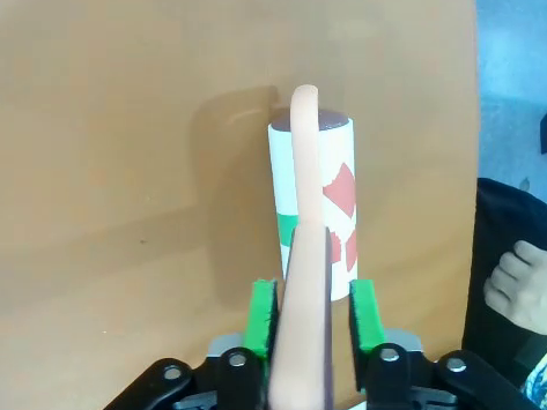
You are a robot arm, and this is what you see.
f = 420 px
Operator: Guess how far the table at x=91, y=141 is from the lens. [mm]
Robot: The camera is 200 millimetres from the table at x=91, y=141.
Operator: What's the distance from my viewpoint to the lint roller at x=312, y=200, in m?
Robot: The lint roller at x=312, y=200 sits about 0.157 metres away.
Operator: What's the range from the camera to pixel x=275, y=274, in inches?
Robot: Roughly 10.6 inches.
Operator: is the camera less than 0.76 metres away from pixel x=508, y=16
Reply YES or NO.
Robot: NO
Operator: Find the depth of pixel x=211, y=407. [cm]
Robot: The camera is 10.1 centimetres from pixel x=211, y=407.
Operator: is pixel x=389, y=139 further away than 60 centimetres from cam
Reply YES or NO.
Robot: NO
